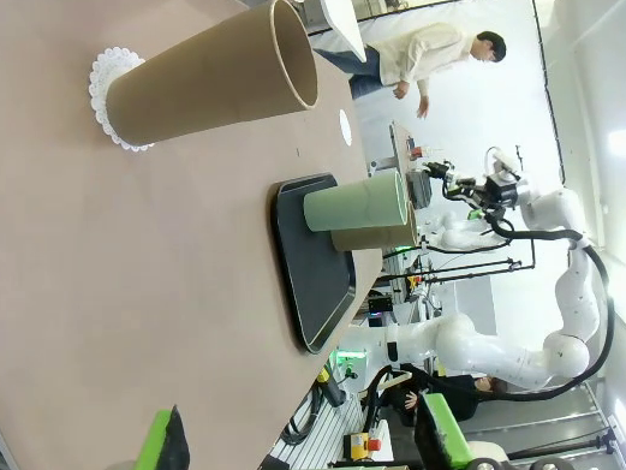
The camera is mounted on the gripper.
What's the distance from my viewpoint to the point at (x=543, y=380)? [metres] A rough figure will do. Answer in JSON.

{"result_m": 1.0}

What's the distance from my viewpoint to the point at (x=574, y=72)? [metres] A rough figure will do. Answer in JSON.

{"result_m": 3.5}

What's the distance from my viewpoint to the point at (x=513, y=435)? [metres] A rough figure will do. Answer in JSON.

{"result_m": 3.7}

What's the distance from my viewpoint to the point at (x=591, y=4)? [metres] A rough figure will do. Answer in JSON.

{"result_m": 2.8}

